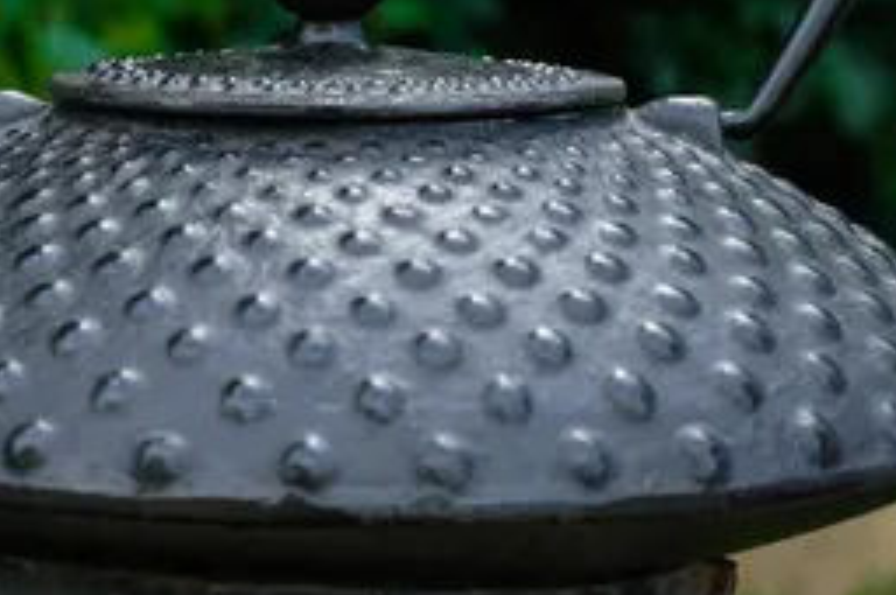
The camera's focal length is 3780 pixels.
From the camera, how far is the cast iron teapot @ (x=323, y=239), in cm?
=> About 60.0 cm
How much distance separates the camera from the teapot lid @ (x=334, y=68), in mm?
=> About 655 mm
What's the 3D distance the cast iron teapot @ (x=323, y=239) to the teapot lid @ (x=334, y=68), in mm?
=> About 61 mm
